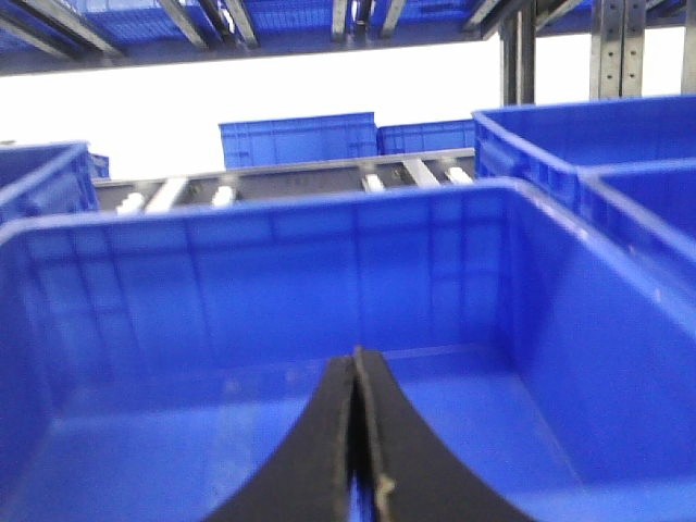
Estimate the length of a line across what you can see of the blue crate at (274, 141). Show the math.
True span ≈ 36.6 cm
Edges: (223, 145), (375, 134)
Apparent span = √((375 − 223)² + (145 − 134)²) = 152 px
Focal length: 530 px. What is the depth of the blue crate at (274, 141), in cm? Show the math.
Distance from the camera = focal length × true span ÷ apparent span = 530 × 36.6 ÷ 152 = 127.6 cm
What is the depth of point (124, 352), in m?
0.464
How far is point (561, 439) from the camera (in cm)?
37.1
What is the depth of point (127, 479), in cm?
38.1
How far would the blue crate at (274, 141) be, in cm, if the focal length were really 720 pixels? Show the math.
Distance from the camera = focal length × true span ÷ apparent span = 720 × 36.6 ÷ 152 = 173.4 cm
